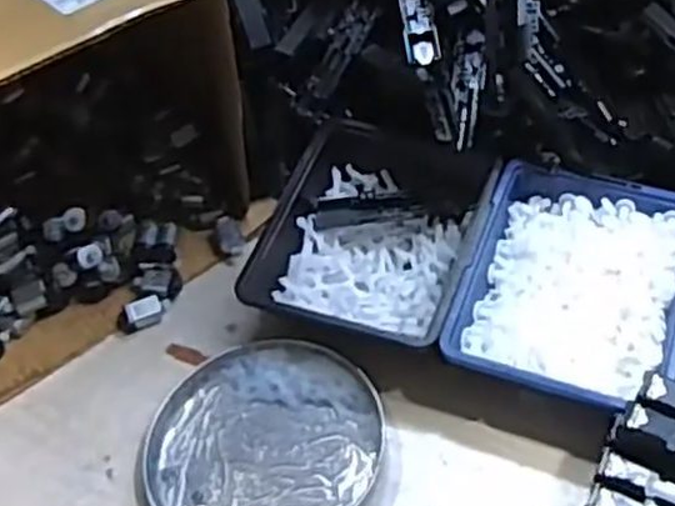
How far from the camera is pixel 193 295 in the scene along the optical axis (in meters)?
0.674

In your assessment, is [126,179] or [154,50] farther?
[154,50]

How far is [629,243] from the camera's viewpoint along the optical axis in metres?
0.585

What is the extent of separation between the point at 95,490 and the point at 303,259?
0.650 feet

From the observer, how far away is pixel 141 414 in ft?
2.020

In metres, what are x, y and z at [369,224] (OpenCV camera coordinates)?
(0.027, -0.023, 0.668)

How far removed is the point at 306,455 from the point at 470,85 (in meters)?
0.276

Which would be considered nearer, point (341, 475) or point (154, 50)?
point (341, 475)

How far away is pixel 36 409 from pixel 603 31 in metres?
0.477

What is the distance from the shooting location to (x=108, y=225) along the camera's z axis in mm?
685

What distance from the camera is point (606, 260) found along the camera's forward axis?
23.01 inches

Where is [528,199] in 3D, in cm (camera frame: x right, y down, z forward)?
(14.1, -4.0, 62.7)

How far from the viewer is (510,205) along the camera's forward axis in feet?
2.036

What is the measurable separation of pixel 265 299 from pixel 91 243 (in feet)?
0.475

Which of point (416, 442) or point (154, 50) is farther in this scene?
point (154, 50)

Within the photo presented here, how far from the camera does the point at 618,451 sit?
493mm

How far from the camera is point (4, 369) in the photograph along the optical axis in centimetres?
64.3

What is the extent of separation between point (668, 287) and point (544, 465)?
0.461ft

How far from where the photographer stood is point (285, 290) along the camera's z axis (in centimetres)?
62.9

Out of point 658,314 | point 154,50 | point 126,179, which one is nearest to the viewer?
point 658,314

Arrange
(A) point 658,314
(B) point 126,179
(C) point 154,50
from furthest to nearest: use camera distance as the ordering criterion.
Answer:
(C) point 154,50 > (B) point 126,179 > (A) point 658,314

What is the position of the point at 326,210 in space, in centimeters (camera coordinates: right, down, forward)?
(-0.6, -3.3, 65.8)

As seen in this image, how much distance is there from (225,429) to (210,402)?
0.021 metres
